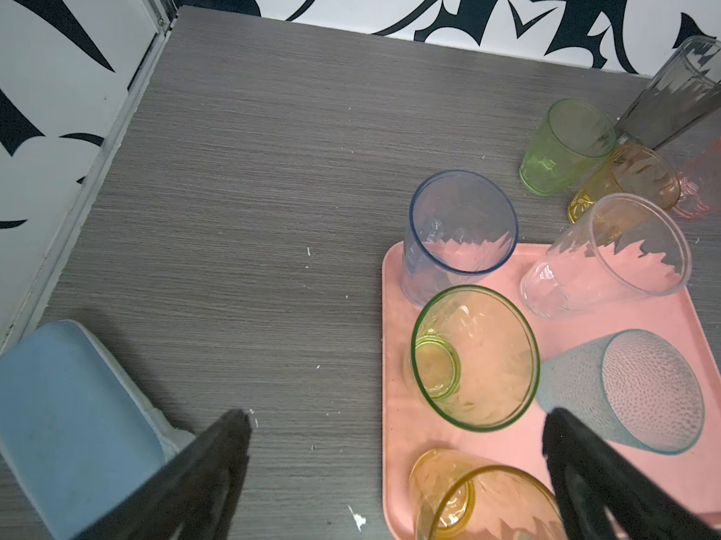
Prompt: To get the tool pointing straight at the tray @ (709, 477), which way do I go and by how much in m? Reply in plain English.
Response: Shift 0.323 metres to the right and 0.247 metres down.

